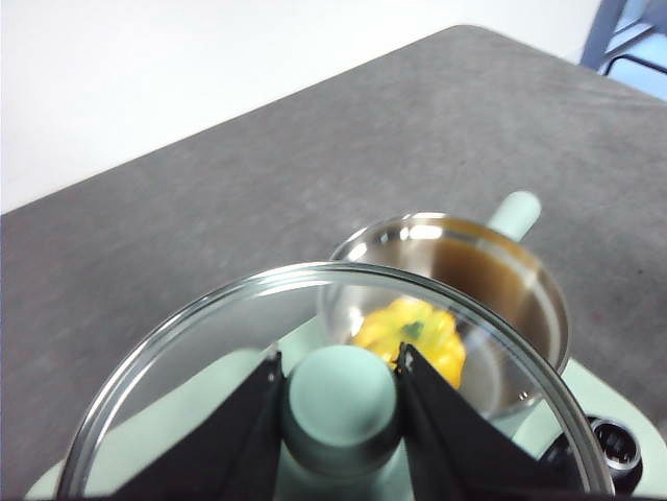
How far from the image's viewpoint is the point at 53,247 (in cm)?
51.2

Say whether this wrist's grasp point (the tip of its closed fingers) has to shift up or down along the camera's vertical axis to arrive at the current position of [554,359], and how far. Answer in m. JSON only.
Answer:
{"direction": "down", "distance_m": 0.034}

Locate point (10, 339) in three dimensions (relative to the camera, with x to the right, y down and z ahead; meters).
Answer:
(-0.303, 0.081, 0.435)

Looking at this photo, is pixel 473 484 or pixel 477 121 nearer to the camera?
pixel 473 484

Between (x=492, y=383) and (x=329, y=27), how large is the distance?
0.680 meters

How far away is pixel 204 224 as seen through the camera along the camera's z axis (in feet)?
1.780

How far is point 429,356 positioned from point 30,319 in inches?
16.71

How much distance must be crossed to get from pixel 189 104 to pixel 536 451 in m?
0.597

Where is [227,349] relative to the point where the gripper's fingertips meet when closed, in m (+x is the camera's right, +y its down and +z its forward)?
(-0.043, 0.007, 0.054)

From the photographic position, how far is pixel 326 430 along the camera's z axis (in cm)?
10.4

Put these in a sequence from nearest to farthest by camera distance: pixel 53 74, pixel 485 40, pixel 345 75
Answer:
pixel 53 74 → pixel 345 75 → pixel 485 40

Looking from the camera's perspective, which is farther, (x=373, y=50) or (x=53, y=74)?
(x=373, y=50)

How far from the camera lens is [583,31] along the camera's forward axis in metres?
1.378

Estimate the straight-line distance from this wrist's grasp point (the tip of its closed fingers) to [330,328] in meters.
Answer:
0.068

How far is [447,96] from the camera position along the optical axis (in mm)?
748

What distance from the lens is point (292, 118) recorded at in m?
0.698

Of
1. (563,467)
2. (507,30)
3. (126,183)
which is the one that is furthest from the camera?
(507,30)

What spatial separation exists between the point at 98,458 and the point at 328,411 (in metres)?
0.083

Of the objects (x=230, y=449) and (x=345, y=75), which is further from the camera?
(x=345, y=75)

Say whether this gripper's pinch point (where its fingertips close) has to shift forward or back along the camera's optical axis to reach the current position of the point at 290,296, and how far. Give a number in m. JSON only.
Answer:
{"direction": "forward", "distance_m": 0.064}

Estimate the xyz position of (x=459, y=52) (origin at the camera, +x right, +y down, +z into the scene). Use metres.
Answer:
(0.210, -0.355, 0.850)

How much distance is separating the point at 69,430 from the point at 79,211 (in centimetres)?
26.9

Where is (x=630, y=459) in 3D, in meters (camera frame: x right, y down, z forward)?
(0.184, 0.133, 0.303)

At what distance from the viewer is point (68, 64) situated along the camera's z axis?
19.75 inches

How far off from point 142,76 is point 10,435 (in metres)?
0.402

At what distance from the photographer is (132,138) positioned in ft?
1.979

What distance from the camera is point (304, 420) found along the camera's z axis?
105mm
